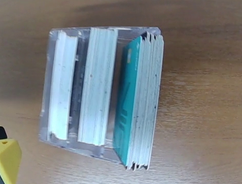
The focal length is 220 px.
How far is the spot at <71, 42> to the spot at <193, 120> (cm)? roughly 13.5 centimetres
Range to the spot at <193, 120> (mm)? Maybe 205 millimetres.
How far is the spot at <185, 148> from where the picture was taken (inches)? That's 8.1 inches.
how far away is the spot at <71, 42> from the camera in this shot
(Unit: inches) I'd say 6.6 inches.
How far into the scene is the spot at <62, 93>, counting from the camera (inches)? I'd estimate 6.7 inches.
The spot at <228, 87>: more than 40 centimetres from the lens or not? nope
